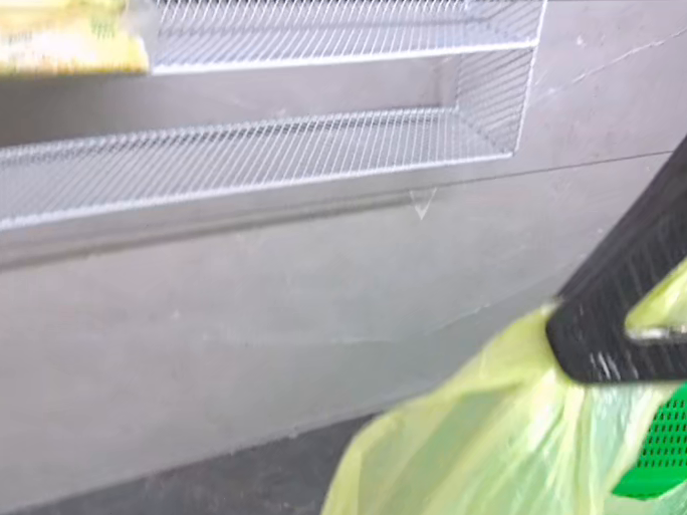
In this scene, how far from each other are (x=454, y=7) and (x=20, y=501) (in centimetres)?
56.0

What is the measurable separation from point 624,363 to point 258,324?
21.87 inches

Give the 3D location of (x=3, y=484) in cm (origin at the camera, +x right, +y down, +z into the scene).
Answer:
(-30.2, 19.4, 61.1)

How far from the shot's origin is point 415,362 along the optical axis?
2.542ft

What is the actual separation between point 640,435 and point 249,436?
606 mm

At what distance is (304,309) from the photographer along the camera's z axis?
68.4cm

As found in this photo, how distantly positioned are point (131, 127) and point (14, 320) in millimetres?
178

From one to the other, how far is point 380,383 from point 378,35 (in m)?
0.37

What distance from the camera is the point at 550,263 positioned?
806 millimetres

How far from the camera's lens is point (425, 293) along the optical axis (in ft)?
2.44

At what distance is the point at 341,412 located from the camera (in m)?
0.75

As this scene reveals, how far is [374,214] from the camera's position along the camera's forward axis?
677 mm

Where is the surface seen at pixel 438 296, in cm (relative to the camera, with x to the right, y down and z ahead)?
(11.0, 4.4, 75.3)

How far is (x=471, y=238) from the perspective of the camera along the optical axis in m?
0.74

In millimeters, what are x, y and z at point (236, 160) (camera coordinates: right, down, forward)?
(-78, -66, 528)

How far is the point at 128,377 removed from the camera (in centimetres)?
62.7

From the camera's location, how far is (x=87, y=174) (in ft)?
1.59

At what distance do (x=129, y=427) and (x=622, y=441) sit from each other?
0.58m
